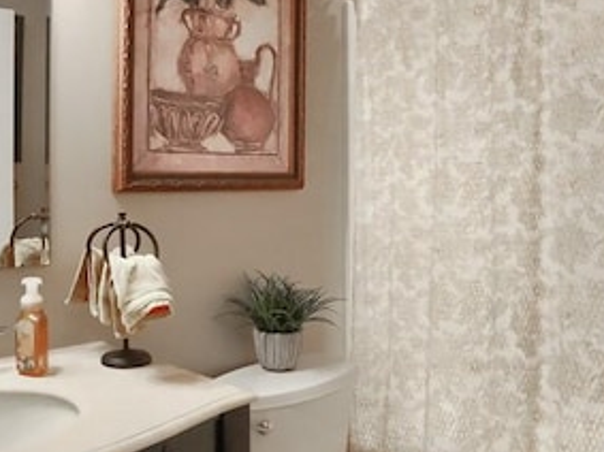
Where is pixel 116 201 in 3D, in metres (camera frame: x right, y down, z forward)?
(-0.47, -0.06, 1.59)

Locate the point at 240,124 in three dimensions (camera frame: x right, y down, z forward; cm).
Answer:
(-19, -30, 188)

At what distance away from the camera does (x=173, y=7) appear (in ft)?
5.51

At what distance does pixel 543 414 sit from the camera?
1.87m

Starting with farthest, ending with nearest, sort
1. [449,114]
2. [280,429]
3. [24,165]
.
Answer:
1. [449,114]
2. [280,429]
3. [24,165]

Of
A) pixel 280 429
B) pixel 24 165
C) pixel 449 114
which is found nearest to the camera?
pixel 24 165

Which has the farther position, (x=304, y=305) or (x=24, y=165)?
(x=304, y=305)

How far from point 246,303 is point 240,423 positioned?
708 millimetres

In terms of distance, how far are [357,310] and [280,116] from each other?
2.28ft

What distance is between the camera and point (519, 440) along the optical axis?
191 cm

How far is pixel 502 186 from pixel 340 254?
0.61 metres

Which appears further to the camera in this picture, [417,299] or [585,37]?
[417,299]

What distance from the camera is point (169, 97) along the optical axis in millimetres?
1690

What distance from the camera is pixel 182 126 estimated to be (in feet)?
5.67

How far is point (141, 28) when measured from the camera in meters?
1.60

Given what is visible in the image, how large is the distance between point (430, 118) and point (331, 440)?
974mm

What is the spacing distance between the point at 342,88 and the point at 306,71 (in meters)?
0.19

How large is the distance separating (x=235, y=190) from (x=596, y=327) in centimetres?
100

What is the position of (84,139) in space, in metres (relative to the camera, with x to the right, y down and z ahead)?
(-0.53, -0.21, 1.52)

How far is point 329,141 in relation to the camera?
7.27 ft

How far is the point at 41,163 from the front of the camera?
142 cm

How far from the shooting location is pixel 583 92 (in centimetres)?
174

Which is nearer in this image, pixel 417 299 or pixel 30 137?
pixel 30 137
